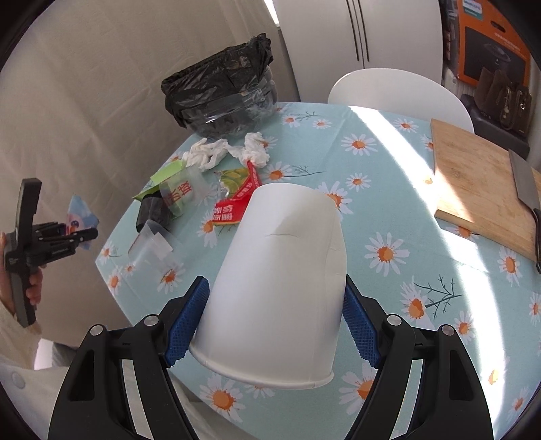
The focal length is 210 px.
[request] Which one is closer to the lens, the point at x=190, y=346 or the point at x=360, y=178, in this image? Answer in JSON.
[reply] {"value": "point at x=190, y=346"}
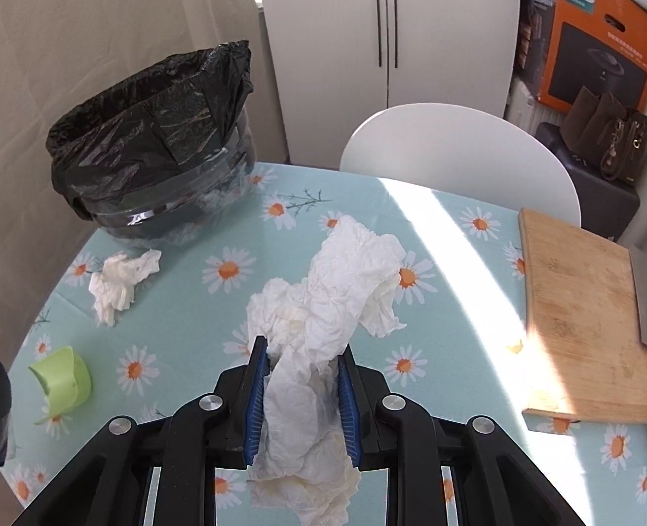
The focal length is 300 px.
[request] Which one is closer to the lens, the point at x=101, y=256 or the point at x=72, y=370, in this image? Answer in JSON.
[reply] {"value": "point at x=72, y=370"}
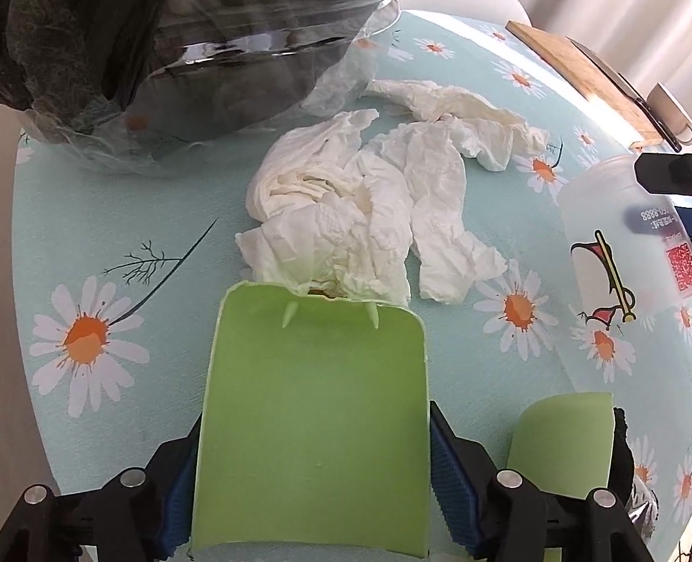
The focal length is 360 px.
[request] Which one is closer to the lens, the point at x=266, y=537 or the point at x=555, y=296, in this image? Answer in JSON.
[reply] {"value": "point at x=266, y=537"}
